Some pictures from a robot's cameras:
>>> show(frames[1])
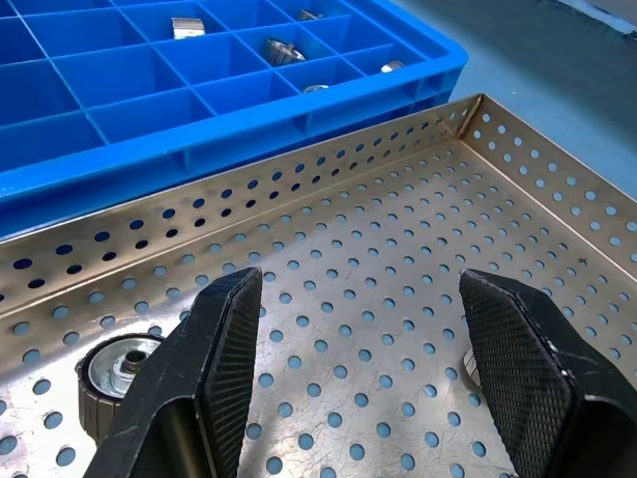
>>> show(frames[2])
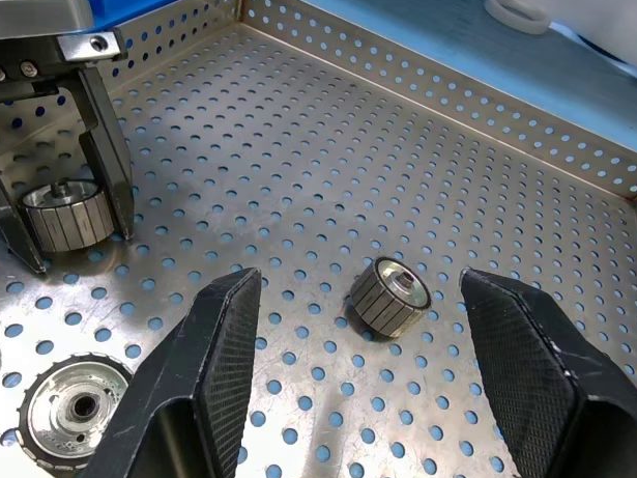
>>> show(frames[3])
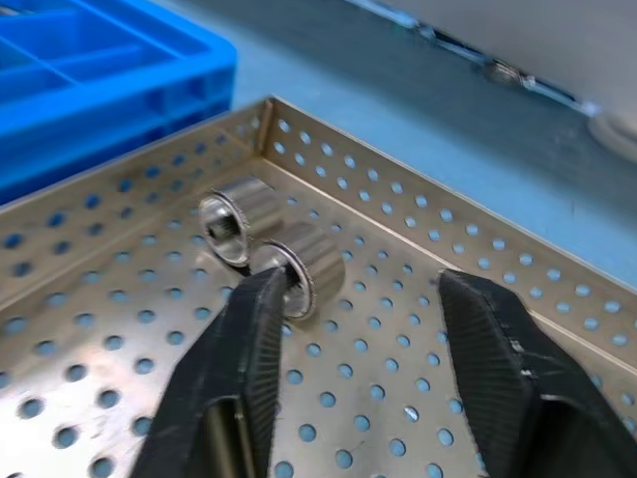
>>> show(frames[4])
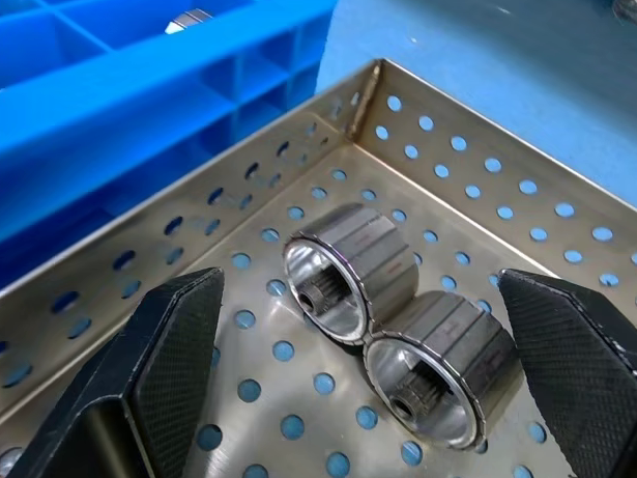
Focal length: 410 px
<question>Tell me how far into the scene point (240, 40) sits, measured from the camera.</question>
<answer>The z-distance from the camera to point (240, 40) is 10.2 cm.</answer>
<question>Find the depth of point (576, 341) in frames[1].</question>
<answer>The camera is separated from point (576, 341) in frames[1] by 6.7 cm.</answer>
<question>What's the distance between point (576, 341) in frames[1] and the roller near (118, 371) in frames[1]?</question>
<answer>Measured point to point, point (576, 341) in frames[1] and the roller near (118, 371) in frames[1] are 13.0 cm apart.</answer>
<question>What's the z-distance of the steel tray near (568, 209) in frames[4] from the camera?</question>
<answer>As far as I can tell, the steel tray near (568, 209) in frames[4] is 14.7 cm from the camera.</answer>
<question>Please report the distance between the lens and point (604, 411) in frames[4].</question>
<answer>The image puts point (604, 411) in frames[4] at a depth of 6.3 cm.</answer>
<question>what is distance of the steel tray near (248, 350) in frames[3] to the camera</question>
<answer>The depth of the steel tray near (248, 350) in frames[3] is 6.7 cm.</answer>
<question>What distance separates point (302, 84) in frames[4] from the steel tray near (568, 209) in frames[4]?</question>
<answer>The steel tray near (568, 209) in frames[4] lies at a distance from point (302, 84) in frames[4] of about 10.5 cm.</answer>
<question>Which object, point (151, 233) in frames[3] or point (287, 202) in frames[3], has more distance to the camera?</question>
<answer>Between point (287, 202) in frames[3] and point (151, 233) in frames[3], the one that lies farther from the camera is point (287, 202) in frames[3].</answer>
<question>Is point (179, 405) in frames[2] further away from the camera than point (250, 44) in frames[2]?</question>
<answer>No.</answer>
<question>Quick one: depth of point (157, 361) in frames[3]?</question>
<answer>Point (157, 361) in frames[3] lies at roughly 14.1 cm from the camera.</answer>
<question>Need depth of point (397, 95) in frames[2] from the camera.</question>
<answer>Along the camera's viewing axis, point (397, 95) in frames[2] is 37.0 cm out.</answer>
